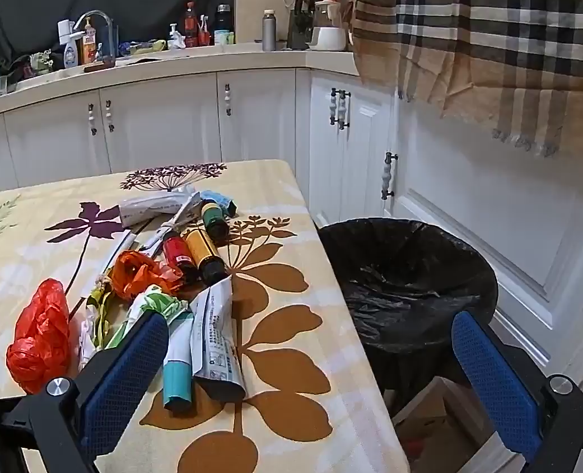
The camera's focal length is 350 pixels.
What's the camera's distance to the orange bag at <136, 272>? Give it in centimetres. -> About 24.5 cm.
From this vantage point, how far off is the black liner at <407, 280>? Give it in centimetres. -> About 53.9 cm.
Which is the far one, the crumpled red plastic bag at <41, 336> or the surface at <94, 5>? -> The surface at <94, 5>.
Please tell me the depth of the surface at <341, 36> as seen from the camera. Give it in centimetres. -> About 126.5 cm.
